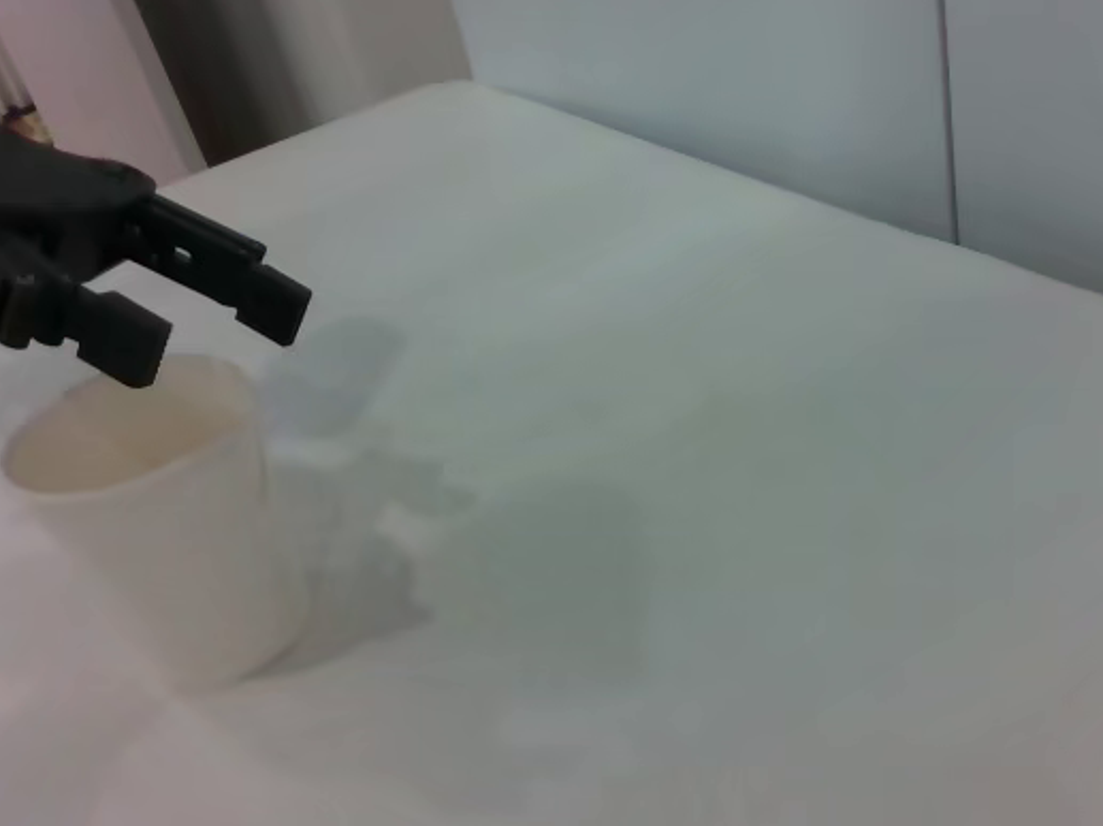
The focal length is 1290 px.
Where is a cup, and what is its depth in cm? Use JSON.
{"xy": [148, 481], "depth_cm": 35.0}
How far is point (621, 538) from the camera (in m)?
0.426
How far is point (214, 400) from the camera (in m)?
0.387
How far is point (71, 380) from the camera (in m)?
0.594
